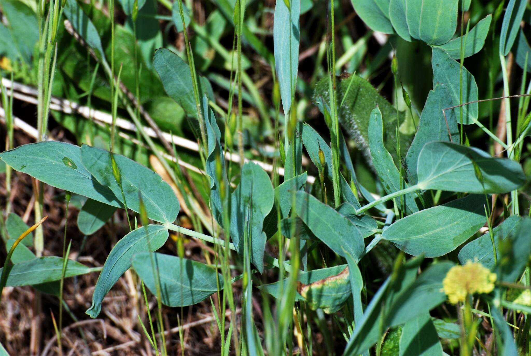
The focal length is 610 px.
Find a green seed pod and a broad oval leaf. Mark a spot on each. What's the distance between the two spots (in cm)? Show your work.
Green seed pod: pixel (116, 170), depth ≈ 22.4 cm
Broad oval leaf: pixel (251, 210), depth ≈ 22.0 cm
Difference in the image plane ≈ 5.2 cm
Depth difference = 22.4 - 22.0 = 0.4 cm
Distance = sqrt(difference in the image plane^2 + depth difference^2) = sqrt(5.2^2 + 0.4^2) = 5.2 cm
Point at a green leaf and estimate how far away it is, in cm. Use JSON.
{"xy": [214, 162], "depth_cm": 23.0}
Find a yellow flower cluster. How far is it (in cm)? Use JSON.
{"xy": [467, 281], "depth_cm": 19.0}
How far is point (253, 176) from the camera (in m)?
0.21
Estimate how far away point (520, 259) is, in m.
0.19
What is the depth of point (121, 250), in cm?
23.5
